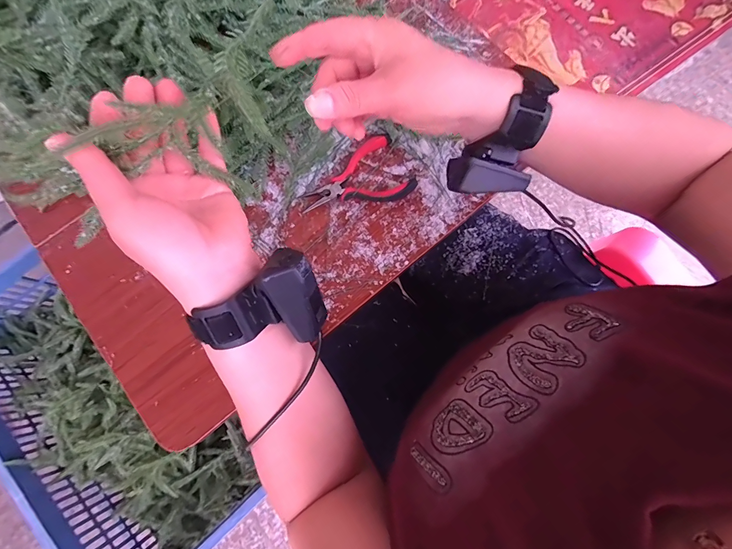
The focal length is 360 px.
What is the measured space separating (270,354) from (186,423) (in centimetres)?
16.7

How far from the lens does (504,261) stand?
1.437ft

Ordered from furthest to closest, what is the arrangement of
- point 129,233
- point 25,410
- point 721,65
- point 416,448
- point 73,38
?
point 721,65
point 25,410
point 73,38
point 416,448
point 129,233

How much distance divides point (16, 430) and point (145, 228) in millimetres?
645

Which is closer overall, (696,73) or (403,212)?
(403,212)

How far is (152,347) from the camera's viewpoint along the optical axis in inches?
15.04

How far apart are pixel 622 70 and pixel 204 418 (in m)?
1.31

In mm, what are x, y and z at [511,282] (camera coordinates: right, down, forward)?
(174, 10, 428)

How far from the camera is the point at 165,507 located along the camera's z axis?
1.960 ft

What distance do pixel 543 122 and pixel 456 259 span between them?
21.1 cm

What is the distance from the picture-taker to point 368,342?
453 mm

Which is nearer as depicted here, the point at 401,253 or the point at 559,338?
the point at 559,338

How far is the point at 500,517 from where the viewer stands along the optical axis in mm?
187

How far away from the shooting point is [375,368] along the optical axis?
440mm

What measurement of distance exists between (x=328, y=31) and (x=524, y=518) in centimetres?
31.7

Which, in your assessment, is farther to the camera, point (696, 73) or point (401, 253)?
point (696, 73)

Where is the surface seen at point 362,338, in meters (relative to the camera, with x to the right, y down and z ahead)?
(-0.005, 0.081, 0.453)

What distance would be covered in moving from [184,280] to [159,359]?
199mm

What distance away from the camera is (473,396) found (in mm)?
264

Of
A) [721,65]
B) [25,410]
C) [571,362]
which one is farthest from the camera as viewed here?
[721,65]

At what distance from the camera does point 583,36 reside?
1.02 m

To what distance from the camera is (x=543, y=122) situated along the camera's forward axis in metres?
0.26

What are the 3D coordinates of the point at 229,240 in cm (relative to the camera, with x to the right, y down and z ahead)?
(-9.4, -2.3, 24.8)
